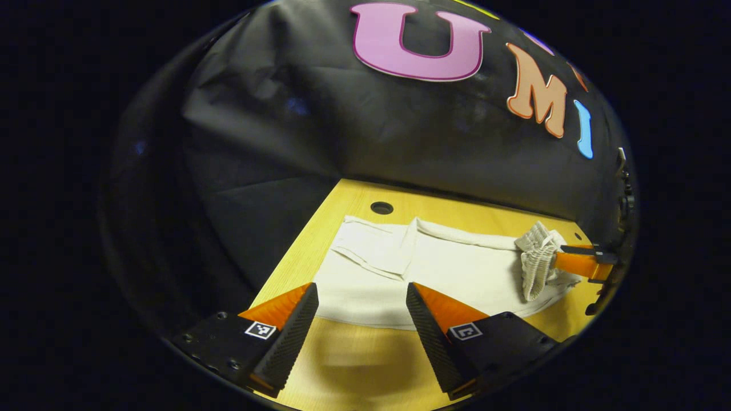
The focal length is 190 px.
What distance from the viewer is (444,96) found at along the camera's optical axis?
11.96 inches

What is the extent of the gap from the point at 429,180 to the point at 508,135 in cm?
27.6

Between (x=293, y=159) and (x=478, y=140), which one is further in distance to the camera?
(x=293, y=159)

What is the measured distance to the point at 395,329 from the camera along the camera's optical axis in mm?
183

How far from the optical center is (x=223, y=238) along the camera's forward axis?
0.437 m

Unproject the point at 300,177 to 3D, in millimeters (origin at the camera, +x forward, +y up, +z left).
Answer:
(480, 98, 181)

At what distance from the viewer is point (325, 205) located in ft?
1.391

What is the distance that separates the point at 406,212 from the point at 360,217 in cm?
11.5

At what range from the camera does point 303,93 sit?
0.332 meters

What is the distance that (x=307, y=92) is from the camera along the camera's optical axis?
13.02 inches

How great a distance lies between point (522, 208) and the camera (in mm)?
460

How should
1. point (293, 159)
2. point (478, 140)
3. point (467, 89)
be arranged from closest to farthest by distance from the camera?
1. point (467, 89)
2. point (478, 140)
3. point (293, 159)

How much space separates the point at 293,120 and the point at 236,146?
16.7cm

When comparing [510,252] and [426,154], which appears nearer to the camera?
[510,252]

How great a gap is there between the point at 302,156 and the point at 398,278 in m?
0.399

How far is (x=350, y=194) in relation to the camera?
47.1cm

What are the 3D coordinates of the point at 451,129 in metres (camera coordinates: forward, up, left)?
(0.359, 0.210, -0.202)
